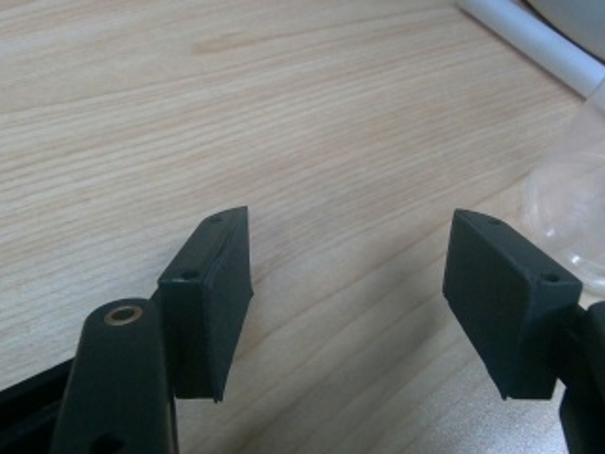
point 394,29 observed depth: 167 mm
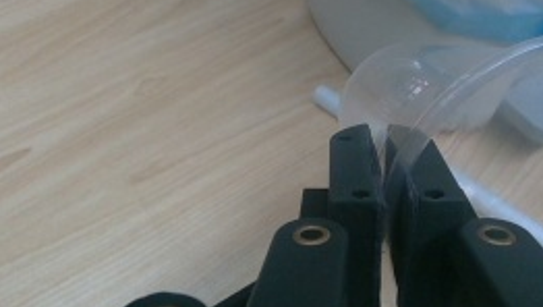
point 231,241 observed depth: 227 mm
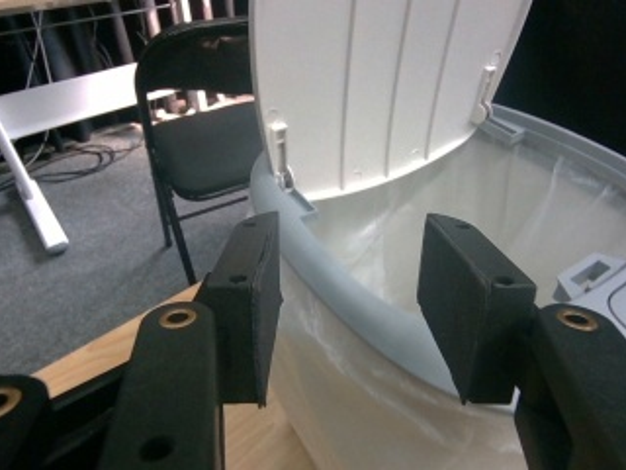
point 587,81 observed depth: 1091 mm
